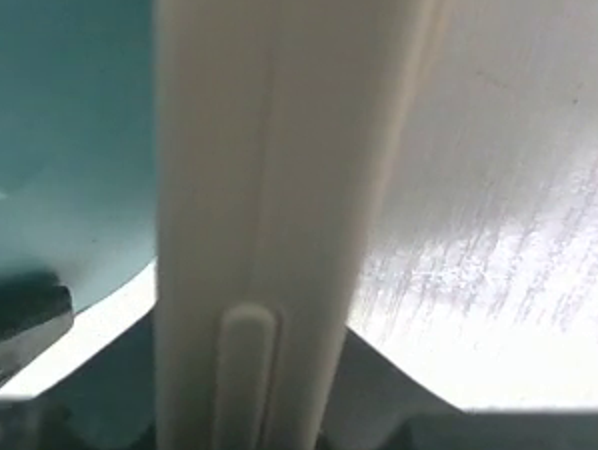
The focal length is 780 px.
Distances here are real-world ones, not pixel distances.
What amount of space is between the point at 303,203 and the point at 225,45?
0.50 inches

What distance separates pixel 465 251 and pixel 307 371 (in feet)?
0.257

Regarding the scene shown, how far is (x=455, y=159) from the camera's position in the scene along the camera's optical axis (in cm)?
12.4

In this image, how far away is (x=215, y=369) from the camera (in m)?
0.062

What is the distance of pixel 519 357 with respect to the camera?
14.8 cm

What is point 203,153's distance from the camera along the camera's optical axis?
0.049 m

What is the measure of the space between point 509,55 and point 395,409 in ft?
0.181

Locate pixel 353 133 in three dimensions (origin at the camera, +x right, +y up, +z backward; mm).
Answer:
(3, 6, -48)

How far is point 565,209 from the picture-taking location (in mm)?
123

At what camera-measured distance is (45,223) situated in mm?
104

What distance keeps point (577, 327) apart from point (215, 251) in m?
0.101

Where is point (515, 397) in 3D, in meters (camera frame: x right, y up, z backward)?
(0.042, -0.033, -0.157)

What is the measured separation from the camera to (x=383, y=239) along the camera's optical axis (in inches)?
5.54

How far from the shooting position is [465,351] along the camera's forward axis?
0.502 ft

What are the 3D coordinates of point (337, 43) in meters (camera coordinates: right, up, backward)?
(0.002, 0.010, -0.044)

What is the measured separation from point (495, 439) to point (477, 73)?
86 millimetres

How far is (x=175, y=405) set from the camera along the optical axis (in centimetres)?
6.5
